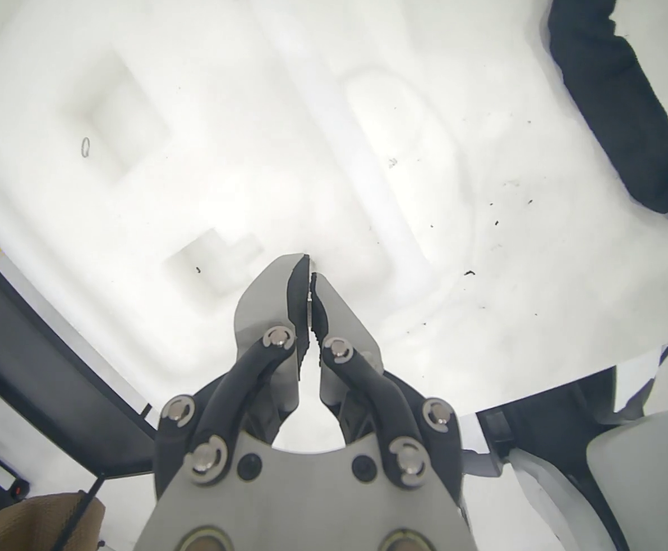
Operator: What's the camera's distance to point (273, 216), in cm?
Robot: The camera is 17.9 centimetres from point (273, 216).
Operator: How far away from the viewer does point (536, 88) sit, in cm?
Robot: 15.3 centimetres or so.
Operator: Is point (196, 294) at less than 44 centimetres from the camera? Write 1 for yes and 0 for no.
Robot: 1
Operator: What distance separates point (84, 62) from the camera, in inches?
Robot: Approximately 5.4 inches.
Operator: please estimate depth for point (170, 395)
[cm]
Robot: Roughly 24.8 centimetres.
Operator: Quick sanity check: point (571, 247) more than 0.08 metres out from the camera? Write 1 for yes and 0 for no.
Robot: 1
